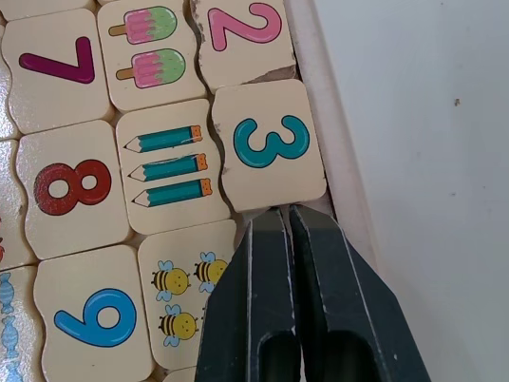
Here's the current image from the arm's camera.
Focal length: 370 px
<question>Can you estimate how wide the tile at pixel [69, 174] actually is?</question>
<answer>25 mm</answer>
